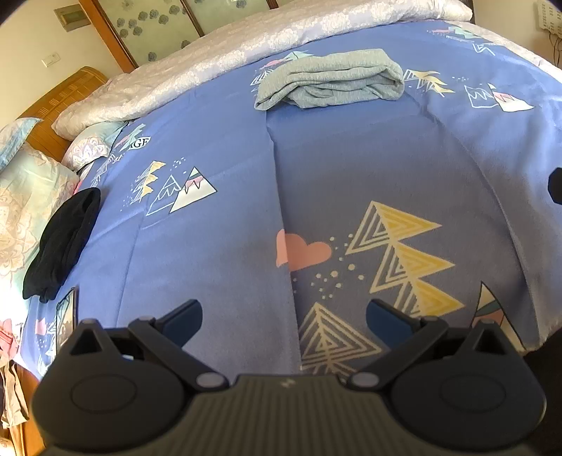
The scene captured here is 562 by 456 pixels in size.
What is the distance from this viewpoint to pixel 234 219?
0.311 metres

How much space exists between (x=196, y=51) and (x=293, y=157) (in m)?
1.116

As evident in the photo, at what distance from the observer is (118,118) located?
82.1cm

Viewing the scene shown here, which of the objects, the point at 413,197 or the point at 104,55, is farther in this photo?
the point at 104,55

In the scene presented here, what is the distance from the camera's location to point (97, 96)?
0.989m

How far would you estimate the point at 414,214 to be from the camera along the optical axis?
0.752 feet

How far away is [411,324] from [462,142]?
0.282m

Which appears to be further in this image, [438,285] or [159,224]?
[159,224]

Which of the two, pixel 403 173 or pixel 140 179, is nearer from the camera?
pixel 403 173

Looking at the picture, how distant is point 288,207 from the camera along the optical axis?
0.291 meters

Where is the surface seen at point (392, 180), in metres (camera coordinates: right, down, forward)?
(0.112, -0.065, 0.263)

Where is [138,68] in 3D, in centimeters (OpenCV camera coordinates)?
(-94.0, -109.3, 119.6)

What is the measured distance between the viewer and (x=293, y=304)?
206 millimetres

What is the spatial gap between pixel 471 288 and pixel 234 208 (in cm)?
27.4

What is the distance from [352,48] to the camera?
1.852ft

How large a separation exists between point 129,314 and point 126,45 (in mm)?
2345

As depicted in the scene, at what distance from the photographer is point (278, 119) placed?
1.375 ft

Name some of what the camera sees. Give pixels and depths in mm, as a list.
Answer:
- blue patterned bedsheet (228, 218): 317 mm
- dark garment (61, 246): 400 mm
